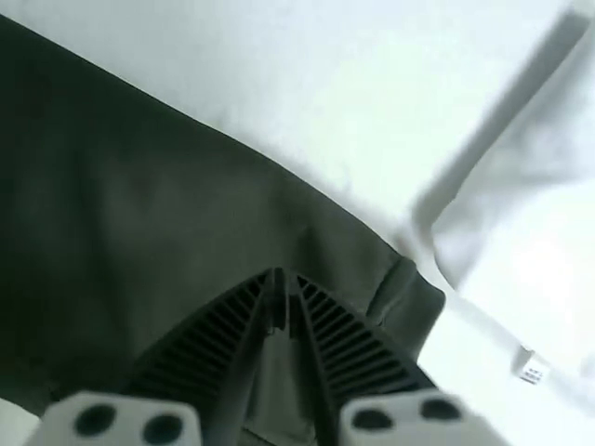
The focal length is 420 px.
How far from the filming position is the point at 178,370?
88 millimetres

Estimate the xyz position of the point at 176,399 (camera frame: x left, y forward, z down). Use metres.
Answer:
(0.022, 0.081, 0.035)

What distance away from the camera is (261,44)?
0.187 m

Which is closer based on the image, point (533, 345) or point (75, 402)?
point (75, 402)

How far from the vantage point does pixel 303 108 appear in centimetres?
19.3

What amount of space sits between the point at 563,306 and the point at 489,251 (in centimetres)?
5.3

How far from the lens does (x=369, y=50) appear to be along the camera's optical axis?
19.0 centimetres

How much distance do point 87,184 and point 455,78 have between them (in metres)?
0.173

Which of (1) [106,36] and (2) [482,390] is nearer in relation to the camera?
(1) [106,36]

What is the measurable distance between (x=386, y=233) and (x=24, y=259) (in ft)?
0.558

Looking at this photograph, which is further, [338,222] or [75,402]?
[338,222]

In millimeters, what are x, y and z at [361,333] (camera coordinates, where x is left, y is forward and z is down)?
(-17, 101, 28)

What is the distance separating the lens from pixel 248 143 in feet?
0.639

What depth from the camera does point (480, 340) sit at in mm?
220

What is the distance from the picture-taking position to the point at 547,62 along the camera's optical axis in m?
0.194

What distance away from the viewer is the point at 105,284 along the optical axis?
19.9 centimetres

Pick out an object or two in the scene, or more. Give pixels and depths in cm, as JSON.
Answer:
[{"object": "black cloth", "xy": [122, 186], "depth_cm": 19.2}]

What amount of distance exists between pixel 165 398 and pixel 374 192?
5.68 inches
